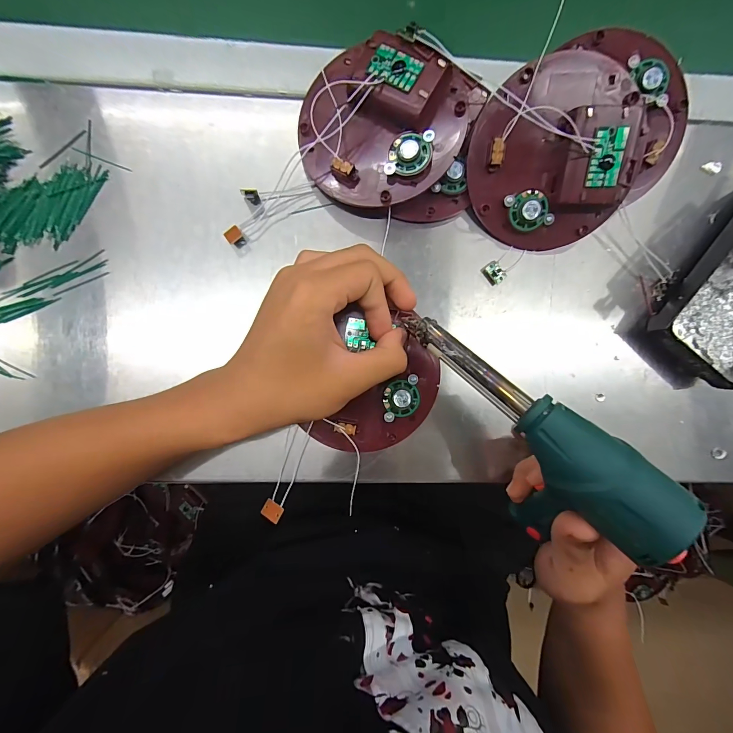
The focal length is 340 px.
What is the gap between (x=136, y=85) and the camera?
25.5 centimetres

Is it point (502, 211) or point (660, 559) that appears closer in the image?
point (660, 559)

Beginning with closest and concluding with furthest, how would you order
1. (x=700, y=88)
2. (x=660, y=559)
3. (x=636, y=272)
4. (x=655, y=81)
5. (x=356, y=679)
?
(x=660, y=559) < (x=356, y=679) < (x=655, y=81) < (x=636, y=272) < (x=700, y=88)

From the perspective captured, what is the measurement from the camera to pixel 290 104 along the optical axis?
26.2 centimetres

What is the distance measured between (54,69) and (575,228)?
40.6cm

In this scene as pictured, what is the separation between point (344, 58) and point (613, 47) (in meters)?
0.193

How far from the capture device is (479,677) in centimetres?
22.3

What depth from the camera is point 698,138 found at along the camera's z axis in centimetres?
33.6

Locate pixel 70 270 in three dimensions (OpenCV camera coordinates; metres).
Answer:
(-0.223, -0.072, 0.258)

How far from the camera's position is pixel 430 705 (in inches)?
7.51

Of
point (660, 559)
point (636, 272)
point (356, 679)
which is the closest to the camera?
point (660, 559)

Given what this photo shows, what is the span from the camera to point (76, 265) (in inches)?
10.17

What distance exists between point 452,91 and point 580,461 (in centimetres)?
25.5

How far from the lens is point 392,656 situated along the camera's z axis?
0.817 feet

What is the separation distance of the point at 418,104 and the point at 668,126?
182mm

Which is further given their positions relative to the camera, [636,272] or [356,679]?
[636,272]

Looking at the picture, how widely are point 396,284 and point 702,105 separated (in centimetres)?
44.1

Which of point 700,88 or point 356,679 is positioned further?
point 700,88

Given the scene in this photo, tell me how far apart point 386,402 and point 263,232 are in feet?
0.544

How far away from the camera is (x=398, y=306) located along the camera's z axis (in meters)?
0.243

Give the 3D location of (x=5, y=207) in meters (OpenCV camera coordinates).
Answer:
(-0.262, -0.115, 0.248)

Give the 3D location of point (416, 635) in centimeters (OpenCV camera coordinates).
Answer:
(4.0, 21.3, 27.0)

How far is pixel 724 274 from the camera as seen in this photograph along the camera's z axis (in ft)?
0.900
